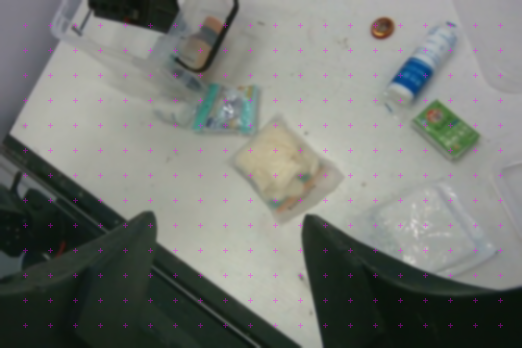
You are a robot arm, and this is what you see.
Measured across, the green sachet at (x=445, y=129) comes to 37mm.
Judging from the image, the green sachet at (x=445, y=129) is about 58mm long.
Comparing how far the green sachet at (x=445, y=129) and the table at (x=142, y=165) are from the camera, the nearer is the green sachet.
